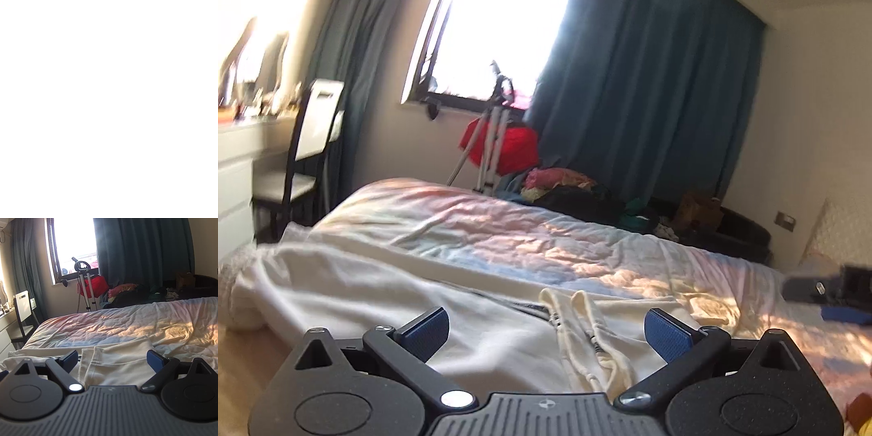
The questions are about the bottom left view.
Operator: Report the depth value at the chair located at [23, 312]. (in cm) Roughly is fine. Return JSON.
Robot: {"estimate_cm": 132}
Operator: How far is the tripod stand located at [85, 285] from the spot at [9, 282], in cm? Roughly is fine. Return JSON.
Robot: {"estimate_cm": 146}
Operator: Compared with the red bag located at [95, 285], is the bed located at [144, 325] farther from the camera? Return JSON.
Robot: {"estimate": false}
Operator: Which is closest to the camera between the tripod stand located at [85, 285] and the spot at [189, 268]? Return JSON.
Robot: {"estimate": "tripod stand located at [85, 285]"}
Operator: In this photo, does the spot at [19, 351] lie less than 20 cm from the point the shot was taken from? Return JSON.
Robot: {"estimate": false}
